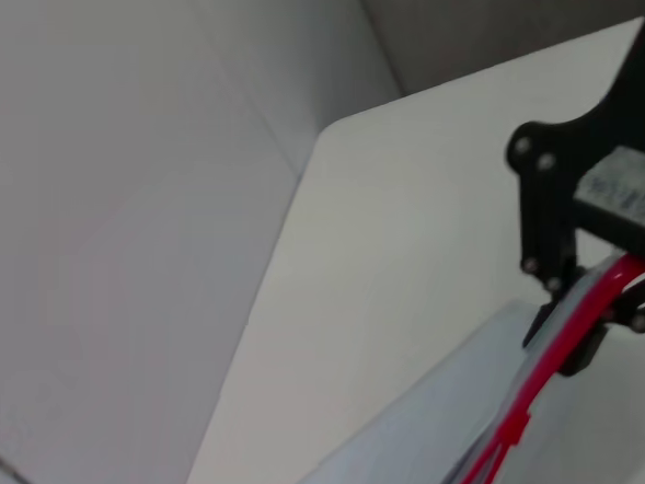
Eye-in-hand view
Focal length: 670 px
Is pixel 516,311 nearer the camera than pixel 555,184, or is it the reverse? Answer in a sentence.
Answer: It looks like pixel 555,184 is nearer.
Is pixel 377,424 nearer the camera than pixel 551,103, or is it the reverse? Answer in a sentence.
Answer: It looks like pixel 377,424 is nearer.
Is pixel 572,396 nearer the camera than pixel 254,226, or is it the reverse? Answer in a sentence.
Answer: It looks like pixel 572,396 is nearer.
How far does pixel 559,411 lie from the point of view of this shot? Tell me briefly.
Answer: 348 mm, roughly.
